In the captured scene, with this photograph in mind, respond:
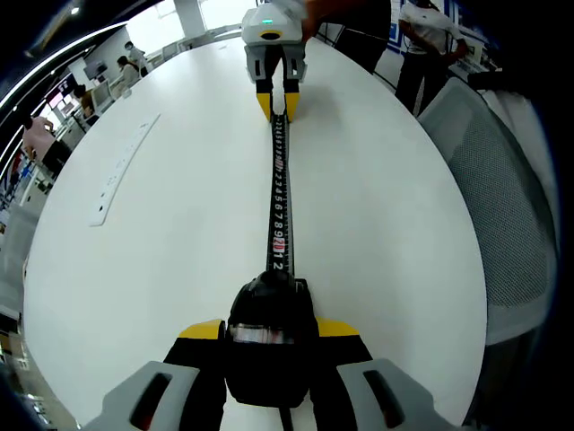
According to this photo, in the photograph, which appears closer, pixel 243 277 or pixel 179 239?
pixel 243 277

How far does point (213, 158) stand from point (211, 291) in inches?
6.74

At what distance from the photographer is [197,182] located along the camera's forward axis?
0.22 m

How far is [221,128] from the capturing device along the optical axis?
0.878 ft

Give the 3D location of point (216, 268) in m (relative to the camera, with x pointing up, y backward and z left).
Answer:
(-0.039, -0.174, 0.056)

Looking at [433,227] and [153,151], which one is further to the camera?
[153,151]

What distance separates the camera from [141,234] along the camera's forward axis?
0.644 ft

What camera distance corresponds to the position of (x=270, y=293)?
0.304 feet

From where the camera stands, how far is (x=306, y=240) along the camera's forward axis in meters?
0.18

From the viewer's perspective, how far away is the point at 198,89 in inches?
14.75

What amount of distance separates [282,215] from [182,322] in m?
0.15

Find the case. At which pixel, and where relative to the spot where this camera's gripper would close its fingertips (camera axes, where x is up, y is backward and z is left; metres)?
[269,332], offset (0.013, 0.041, 0.006)

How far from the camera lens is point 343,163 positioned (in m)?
0.22

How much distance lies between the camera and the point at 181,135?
275mm

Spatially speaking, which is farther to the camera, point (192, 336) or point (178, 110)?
point (178, 110)

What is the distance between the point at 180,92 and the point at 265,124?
353mm

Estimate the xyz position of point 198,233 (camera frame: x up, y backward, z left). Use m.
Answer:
(-0.006, -0.191, 0.082)

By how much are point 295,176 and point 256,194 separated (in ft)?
0.16

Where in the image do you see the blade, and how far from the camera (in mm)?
[281,180], 207 mm

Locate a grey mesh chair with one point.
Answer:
[502,197]
